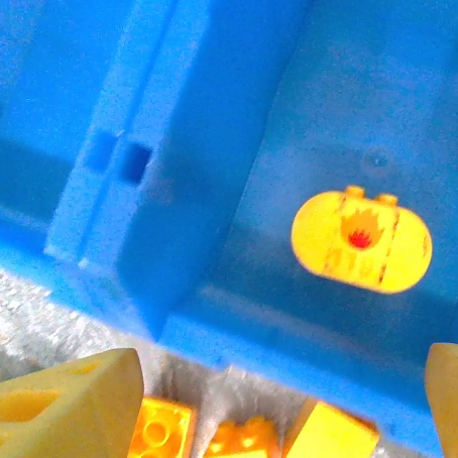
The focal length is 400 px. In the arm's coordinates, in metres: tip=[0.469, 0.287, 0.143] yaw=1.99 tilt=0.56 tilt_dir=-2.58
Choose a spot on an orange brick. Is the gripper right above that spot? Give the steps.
Orange brick: pixel (361, 240)
Spot straight below the gripper: (303, 307)
Offset right in the picture ≈ 0.028 m
Offset up in the picture ≈ 0.033 m
Picture right, in the arm's axes = (cos(yaw), sin(yaw)) = (cos(1.99), sin(1.99)) = (-0.407, 0.913)
Picture up, in the arm's axes = (-sin(yaw), cos(yaw)) = (-0.913, -0.407)
Move = offset right * picture right + offset up * picture up = 0.028 * (-0.407, 0.913) + 0.033 * (-0.913, -0.407) = (-0.042, 0.012) m
Goal = tip + move = (0.469, 0.287) + (-0.042, 0.012) = (0.427, 0.299) m
Length of the move = sqrt((-0.042)^2 + 0.012^2) = 0.044 m
Lined up (within 0.02 m)? 0.044 >= 0.02, so no
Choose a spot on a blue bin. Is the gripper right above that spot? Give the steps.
Blue bin: pixel (108, 176)
Spot straight below the gripper: (303, 307)
Offset right in the picture ≈ -0.048 m
Offset up in the picture ≈ 0.049 m
Picture right, in the arm's axes = (cos(yaw), sin(yaw)) = (cos(1.99), sin(1.99)) = (-0.407, 0.913)
Picture up, in the arm's axes = (-sin(yaw), cos(yaw)) = (-0.913, -0.407)
Move = offset right * picture right + offset up * picture up = -0.048 * (-0.407, 0.913) + 0.049 * (-0.913, -0.407) = (-0.025, -0.064) m
Goal = tip + move = (0.469, 0.287) + (-0.025, -0.064) = (0.444, 0.223) m
Length of the move = sqrt((-0.025)^2 + (-0.064)^2) = 0.069 m
Lined up (within 0.02 m)? 0.069 >= 0.02, so no
